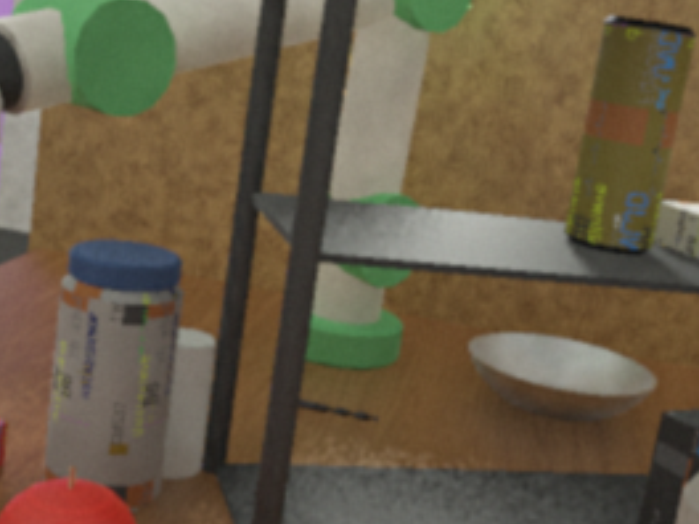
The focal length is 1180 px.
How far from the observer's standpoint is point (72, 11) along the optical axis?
2.527 feet

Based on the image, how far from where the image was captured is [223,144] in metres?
1.187

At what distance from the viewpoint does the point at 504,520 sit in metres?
0.723

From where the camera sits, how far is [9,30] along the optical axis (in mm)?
746

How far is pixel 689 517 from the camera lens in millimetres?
485

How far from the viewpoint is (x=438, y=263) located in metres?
0.585

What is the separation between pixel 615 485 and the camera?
80.5 centimetres

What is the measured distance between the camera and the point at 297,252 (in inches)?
22.02
